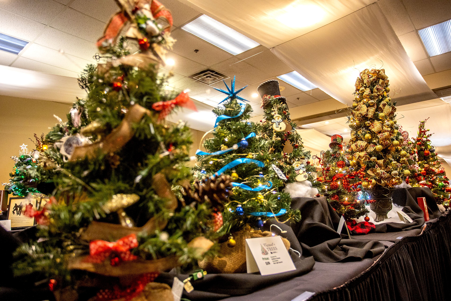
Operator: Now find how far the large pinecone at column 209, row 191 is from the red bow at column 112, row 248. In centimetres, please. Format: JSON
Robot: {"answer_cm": 22}
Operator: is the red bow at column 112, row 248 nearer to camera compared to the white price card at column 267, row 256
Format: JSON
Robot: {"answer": true}
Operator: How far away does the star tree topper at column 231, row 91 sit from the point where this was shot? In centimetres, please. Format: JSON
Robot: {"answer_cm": 99}
